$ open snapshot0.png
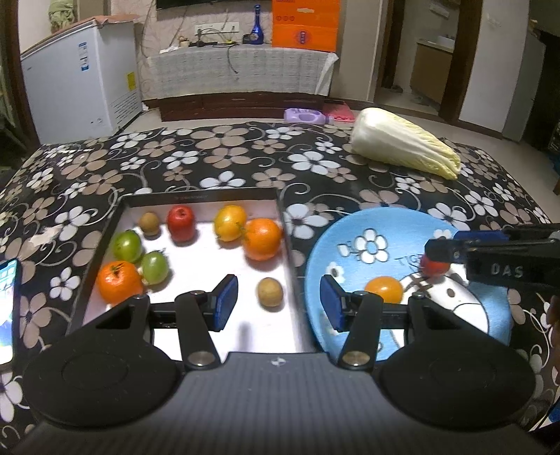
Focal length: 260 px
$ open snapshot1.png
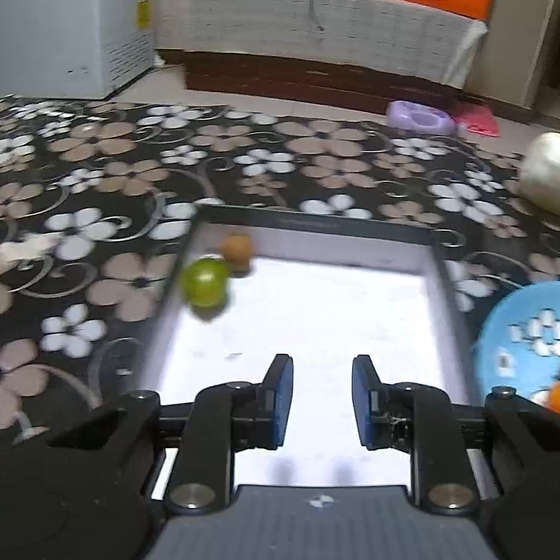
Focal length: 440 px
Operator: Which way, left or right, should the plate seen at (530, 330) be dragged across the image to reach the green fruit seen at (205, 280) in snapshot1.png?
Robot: left
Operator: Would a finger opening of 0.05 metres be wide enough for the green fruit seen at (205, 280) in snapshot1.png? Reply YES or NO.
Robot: YES
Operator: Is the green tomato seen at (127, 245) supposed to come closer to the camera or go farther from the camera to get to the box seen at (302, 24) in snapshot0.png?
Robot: farther
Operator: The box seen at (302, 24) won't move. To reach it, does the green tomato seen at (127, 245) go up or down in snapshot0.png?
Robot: up
